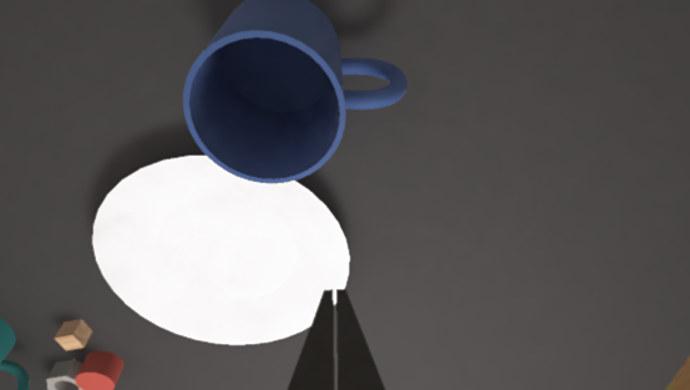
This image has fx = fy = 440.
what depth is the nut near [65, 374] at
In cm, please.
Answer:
45.2 cm, roughly.
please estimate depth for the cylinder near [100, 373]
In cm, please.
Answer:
44.1 cm.
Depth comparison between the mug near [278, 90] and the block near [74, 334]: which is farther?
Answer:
I think the block.
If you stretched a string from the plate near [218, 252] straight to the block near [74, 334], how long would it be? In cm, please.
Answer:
Estimated: 17.6 cm.
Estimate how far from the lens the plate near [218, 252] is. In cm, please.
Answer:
Approximately 38.6 cm.
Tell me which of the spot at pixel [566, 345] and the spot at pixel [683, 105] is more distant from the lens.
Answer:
The spot at pixel [566, 345] lies farther out.
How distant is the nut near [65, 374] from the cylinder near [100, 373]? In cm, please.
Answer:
Just about 4.5 cm.
